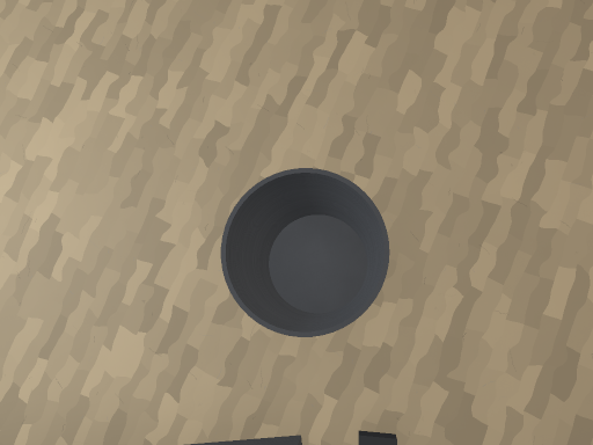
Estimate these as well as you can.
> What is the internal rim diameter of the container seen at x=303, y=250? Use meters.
0.076 metres.
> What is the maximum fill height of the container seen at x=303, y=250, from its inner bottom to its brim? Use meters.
0.097 metres.
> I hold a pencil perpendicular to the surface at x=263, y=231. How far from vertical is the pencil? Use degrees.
87°.
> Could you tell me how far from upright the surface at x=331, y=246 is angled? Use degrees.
90°.
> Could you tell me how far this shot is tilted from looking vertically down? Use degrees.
11°.
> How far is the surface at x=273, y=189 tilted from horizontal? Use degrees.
87°.
